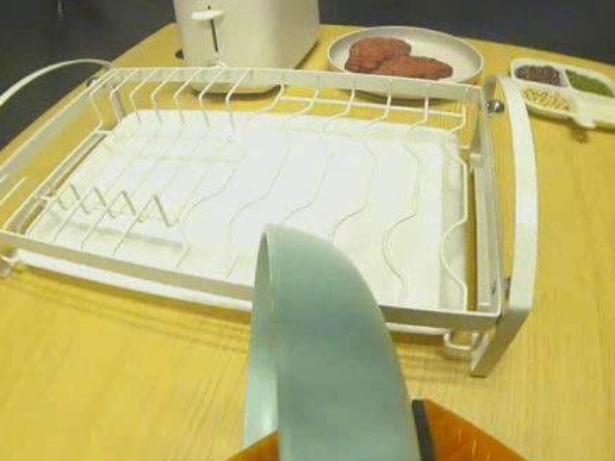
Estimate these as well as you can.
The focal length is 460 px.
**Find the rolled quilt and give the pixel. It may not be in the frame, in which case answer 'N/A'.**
N/A

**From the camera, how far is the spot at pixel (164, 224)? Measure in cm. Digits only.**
36.8

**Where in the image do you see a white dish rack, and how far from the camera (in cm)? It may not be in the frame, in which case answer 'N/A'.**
(261, 184), 39.8 centimeters

